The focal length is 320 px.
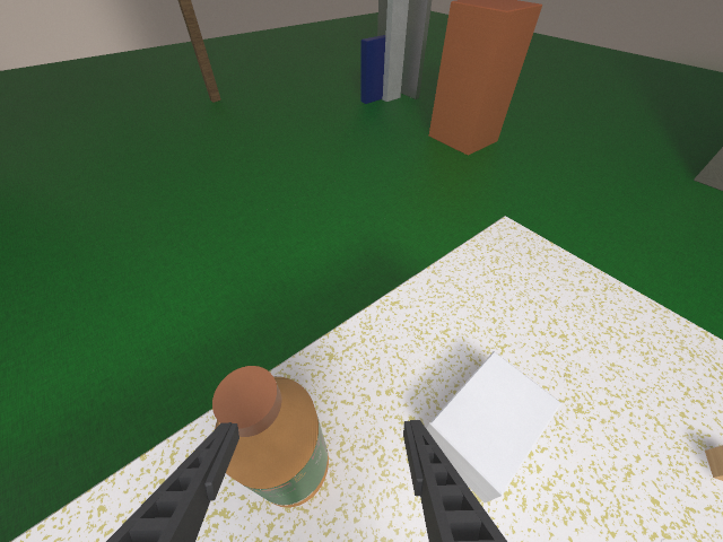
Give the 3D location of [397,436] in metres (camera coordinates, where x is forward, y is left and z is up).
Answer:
(0.277, -0.031, -0.144)

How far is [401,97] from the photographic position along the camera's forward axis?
2.443 metres

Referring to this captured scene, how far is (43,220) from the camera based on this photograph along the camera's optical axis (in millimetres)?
1431

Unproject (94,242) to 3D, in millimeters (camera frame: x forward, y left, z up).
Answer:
(1339, 1127, 122)

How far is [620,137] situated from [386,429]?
2.577 meters

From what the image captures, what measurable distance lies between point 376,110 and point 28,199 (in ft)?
6.704

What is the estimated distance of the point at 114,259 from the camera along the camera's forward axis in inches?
50.12

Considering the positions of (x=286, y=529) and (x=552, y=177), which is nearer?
(x=286, y=529)

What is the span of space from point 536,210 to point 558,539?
59.84 inches

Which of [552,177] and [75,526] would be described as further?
[552,177]

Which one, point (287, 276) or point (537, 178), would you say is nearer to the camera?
point (287, 276)

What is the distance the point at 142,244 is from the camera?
1331 mm

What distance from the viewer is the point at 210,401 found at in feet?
2.955

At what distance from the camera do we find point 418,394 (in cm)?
30.2

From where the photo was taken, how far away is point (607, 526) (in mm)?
237

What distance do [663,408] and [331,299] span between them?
93.4 centimetres

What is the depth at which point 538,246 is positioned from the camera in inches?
17.29
